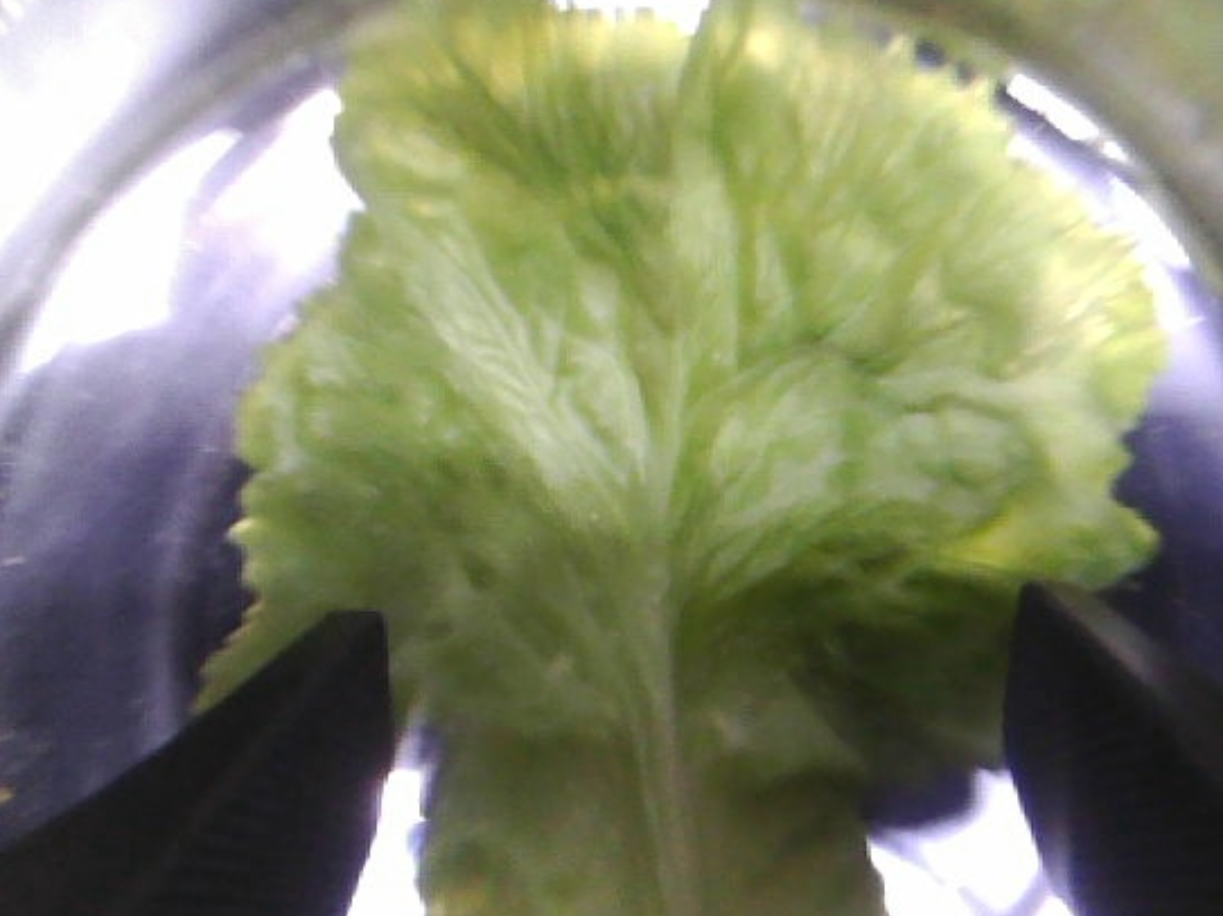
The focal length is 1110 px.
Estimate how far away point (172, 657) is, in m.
0.138
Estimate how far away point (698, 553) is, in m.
0.119
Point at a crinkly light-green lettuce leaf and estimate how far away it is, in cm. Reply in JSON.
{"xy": [720, 348], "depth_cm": 11.8}
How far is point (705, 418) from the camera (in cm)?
11.8
